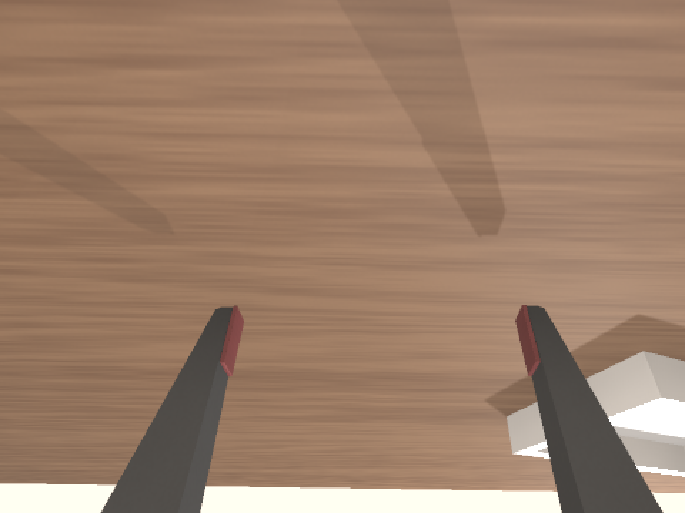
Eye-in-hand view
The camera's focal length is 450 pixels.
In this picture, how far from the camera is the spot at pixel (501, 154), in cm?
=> 8.9 cm
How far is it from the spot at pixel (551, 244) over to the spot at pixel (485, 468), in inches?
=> 9.7 in
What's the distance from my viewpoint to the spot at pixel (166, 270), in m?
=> 0.128 m
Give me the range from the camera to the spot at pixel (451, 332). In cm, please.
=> 14.9 cm
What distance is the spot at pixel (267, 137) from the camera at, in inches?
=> 3.5 in
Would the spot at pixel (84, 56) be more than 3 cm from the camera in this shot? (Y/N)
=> Y
